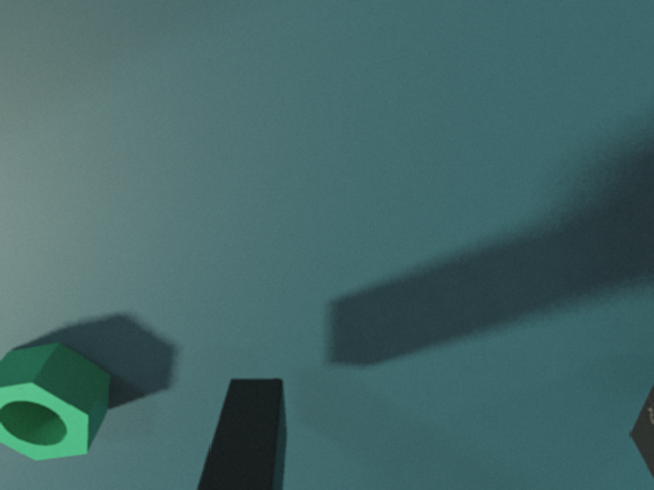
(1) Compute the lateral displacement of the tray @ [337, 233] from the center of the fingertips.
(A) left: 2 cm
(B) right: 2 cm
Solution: A
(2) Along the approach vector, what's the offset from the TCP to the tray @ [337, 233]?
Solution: 1 cm
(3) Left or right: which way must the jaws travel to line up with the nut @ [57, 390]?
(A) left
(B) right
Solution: A
